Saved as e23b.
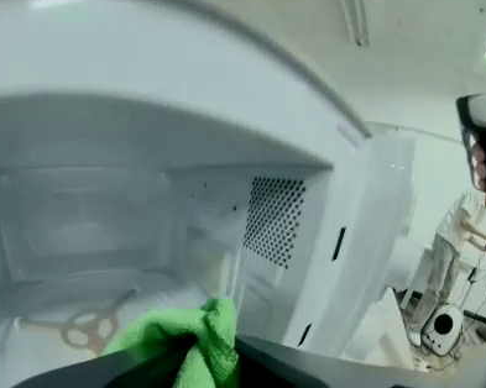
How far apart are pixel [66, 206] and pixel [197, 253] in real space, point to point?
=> 221 millimetres
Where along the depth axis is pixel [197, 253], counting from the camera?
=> 228 millimetres
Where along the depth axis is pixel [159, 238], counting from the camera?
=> 313 millimetres
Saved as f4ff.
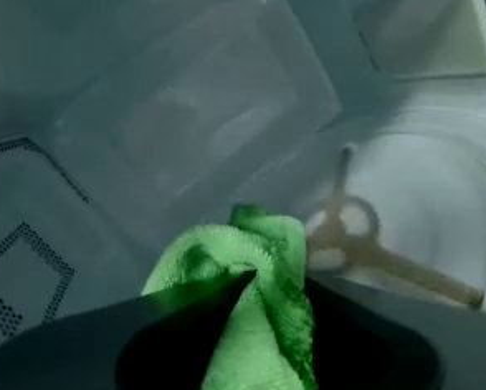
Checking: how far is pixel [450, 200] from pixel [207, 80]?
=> 233 millimetres
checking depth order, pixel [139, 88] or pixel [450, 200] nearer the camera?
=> pixel [450, 200]
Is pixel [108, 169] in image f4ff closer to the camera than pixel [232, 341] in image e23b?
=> no
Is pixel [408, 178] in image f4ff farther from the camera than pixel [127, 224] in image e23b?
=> no
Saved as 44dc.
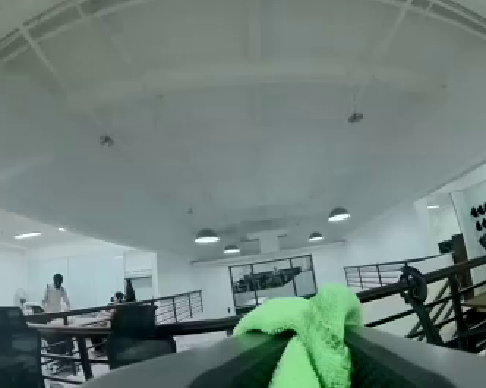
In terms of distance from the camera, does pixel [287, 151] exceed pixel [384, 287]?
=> yes
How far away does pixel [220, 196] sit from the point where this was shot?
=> 5192 millimetres
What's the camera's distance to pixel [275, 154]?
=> 3964 millimetres
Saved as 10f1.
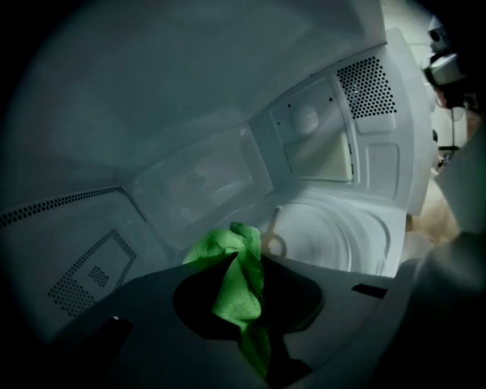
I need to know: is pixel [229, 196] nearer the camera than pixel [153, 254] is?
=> no
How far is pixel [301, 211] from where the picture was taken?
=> 179 millimetres
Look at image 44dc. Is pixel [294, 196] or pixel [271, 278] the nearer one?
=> pixel [294, 196]
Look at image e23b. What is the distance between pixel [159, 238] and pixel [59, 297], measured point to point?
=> 193 millimetres
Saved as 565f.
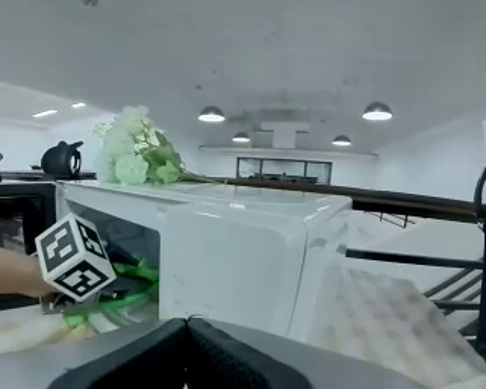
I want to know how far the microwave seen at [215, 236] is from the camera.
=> 119 millimetres
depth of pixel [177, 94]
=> 4623 millimetres
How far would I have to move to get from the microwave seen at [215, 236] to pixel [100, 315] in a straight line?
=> 285 millimetres
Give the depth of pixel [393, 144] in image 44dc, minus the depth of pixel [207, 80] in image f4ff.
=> 3257 millimetres
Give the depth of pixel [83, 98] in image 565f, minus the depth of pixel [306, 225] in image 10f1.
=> 2716 millimetres
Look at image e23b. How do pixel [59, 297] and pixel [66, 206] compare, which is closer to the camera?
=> pixel [59, 297]
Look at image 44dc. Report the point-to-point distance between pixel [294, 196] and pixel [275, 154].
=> 1621 millimetres
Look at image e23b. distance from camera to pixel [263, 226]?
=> 143 millimetres
